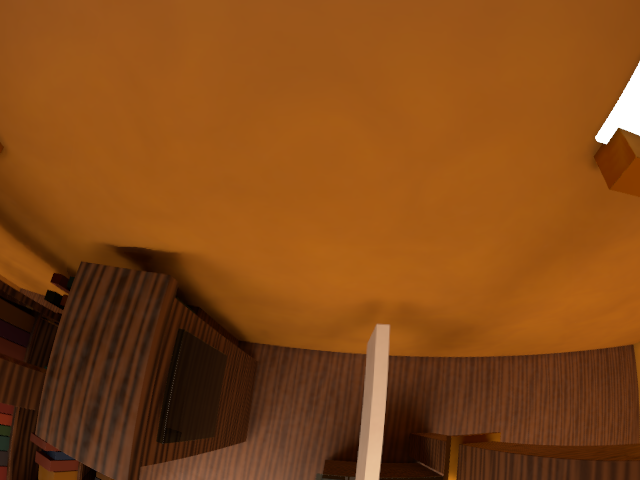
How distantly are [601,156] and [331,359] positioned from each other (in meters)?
2.25

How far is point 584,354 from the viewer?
7.124ft

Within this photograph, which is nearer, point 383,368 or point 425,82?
point 425,82

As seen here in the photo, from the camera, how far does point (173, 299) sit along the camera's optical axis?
101.0cm

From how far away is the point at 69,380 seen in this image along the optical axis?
0.79 m

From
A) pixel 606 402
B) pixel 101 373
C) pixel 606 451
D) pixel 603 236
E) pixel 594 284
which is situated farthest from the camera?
pixel 606 402

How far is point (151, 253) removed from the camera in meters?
1.16

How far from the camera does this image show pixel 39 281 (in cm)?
210.5

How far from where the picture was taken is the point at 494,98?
1.479 feet

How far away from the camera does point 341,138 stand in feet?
1.92

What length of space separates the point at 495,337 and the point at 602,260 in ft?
3.46

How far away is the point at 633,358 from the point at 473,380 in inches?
80.37

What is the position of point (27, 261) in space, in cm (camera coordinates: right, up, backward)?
(-210.3, -15.5, -164.1)

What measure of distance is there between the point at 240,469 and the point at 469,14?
2.70 meters

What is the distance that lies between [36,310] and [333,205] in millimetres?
1622

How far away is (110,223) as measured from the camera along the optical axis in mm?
982

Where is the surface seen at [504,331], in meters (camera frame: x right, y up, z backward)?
(1.075, -0.533, -1.617)

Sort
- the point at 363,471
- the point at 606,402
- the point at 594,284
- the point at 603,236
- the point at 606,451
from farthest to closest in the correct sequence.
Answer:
the point at 606,402 → the point at 594,284 → the point at 363,471 → the point at 603,236 → the point at 606,451

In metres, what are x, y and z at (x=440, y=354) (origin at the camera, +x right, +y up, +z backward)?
(0.920, -0.874, -2.238)

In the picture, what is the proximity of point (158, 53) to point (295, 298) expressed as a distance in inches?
44.22

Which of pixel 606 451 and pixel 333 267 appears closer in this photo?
pixel 606 451

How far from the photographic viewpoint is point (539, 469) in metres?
0.57

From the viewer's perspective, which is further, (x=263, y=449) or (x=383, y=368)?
(x=263, y=449)
